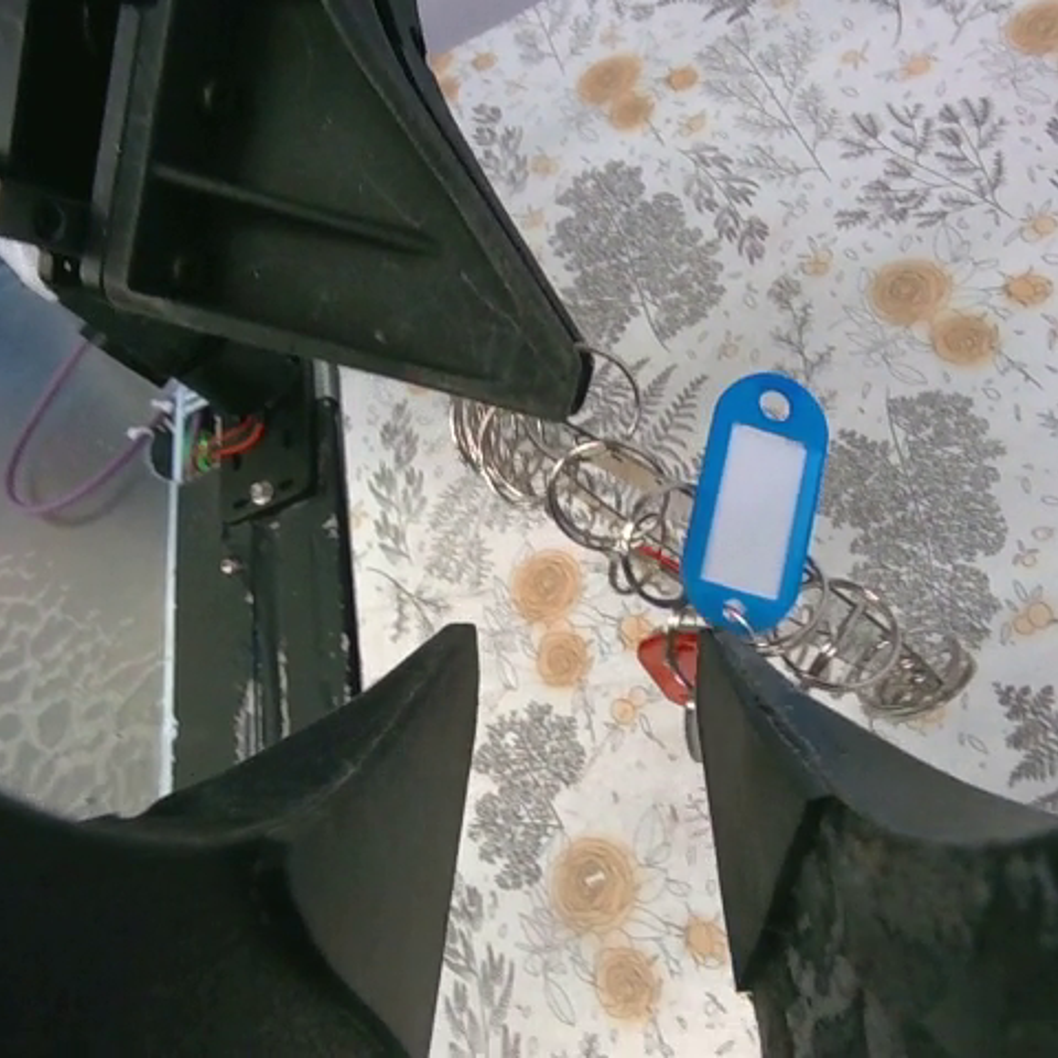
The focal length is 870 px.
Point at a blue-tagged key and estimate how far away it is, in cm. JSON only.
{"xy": [765, 452], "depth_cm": 14.5}
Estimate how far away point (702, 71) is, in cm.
55.5
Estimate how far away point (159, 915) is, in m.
0.049
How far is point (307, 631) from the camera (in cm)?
49.2
